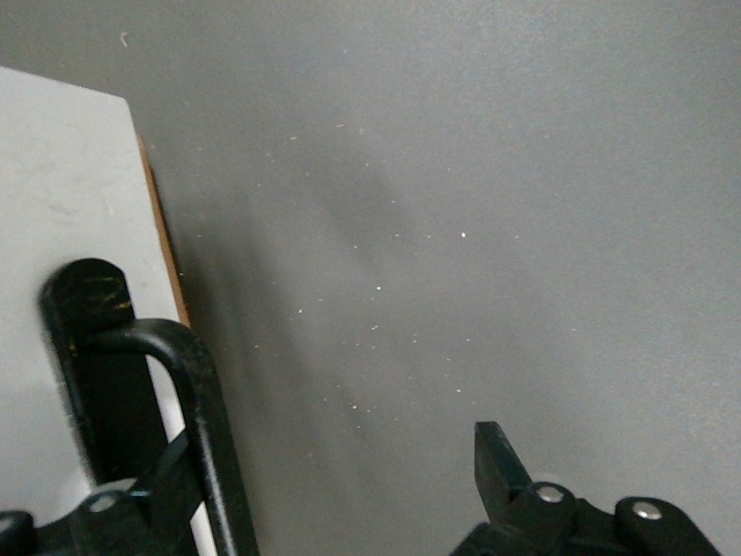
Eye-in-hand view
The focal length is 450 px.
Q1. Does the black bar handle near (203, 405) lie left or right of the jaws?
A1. The black bar handle near (203, 405)? left.

